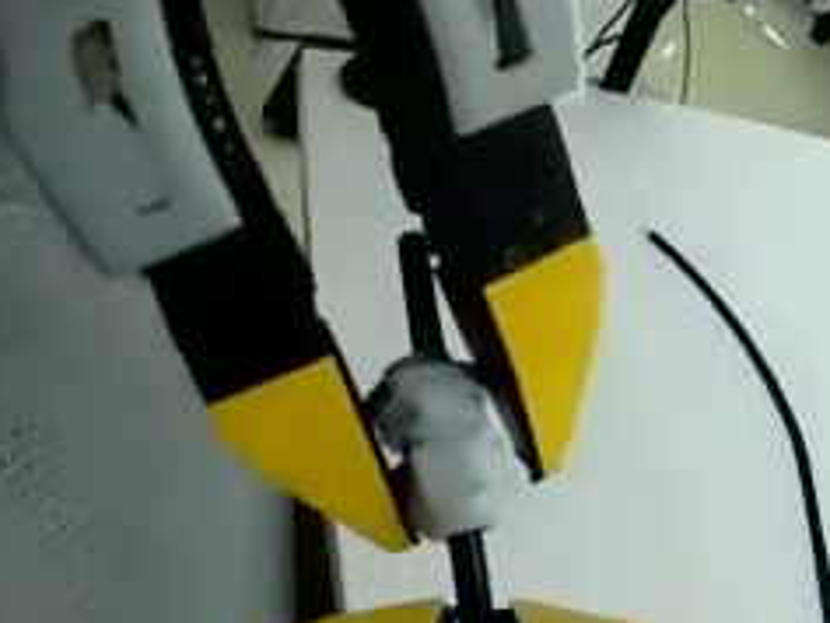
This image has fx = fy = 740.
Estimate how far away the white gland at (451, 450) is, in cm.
12.4
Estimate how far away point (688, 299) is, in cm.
48.3
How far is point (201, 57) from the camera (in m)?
0.09
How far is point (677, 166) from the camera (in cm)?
60.1
